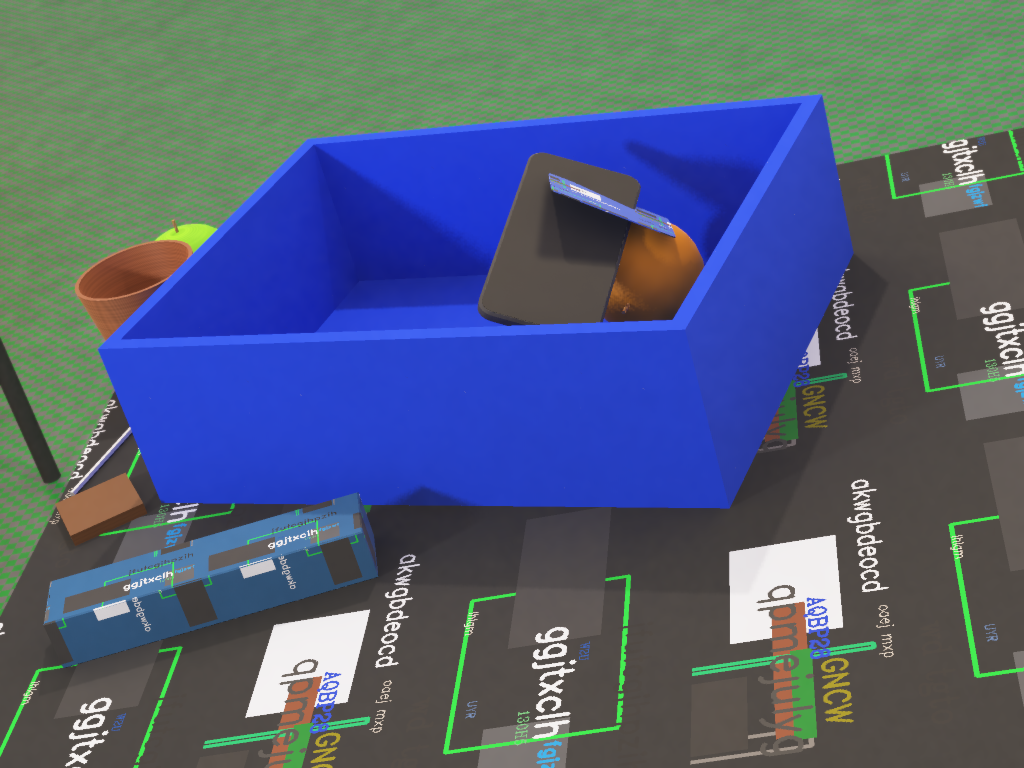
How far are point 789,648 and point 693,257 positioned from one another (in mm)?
359

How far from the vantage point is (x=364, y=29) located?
4518 mm

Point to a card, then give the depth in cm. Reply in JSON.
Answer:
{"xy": [610, 205], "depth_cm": 129.4}

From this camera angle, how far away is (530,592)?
1126 mm

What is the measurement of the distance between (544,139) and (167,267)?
0.998 feet

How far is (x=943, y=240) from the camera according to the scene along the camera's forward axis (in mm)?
1356

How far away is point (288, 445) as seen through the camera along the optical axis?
1.252 m

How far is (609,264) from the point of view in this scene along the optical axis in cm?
127.4

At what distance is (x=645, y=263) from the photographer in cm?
129.3

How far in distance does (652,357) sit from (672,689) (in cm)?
19.3

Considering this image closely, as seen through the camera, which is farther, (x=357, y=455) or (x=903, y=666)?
(x=357, y=455)

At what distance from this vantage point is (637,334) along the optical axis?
1.103 metres

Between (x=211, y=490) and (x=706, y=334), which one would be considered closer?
(x=706, y=334)

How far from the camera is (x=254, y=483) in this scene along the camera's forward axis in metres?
1.282

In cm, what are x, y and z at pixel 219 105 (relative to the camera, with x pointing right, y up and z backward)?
(-63.4, 60.4, -432.6)

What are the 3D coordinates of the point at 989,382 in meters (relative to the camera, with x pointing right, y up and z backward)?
(0.285, 0.001, -1.189)

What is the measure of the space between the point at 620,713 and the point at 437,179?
1.826 feet

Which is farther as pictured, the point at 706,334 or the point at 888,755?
the point at 706,334

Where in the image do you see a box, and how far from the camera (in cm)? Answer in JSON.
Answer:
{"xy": [210, 580], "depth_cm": 116.7}
